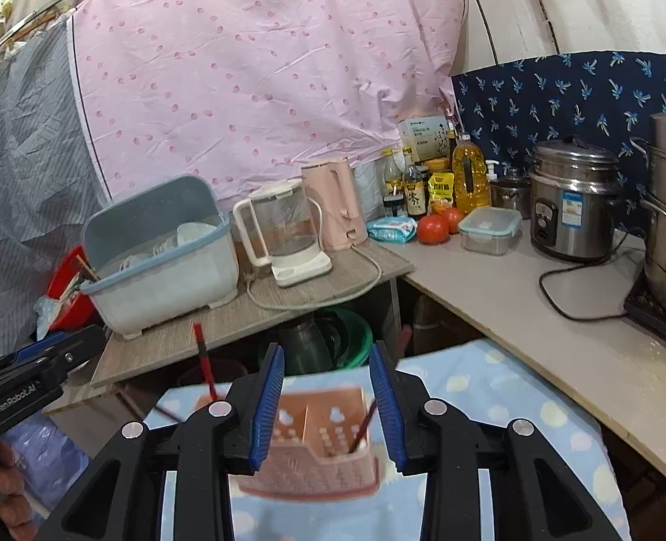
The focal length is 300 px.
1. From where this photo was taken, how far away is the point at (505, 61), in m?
0.752
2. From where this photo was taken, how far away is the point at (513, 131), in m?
0.820
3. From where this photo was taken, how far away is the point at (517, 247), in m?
0.664
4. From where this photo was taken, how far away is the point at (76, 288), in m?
0.599
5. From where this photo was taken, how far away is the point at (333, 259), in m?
0.767
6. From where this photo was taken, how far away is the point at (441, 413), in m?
0.072
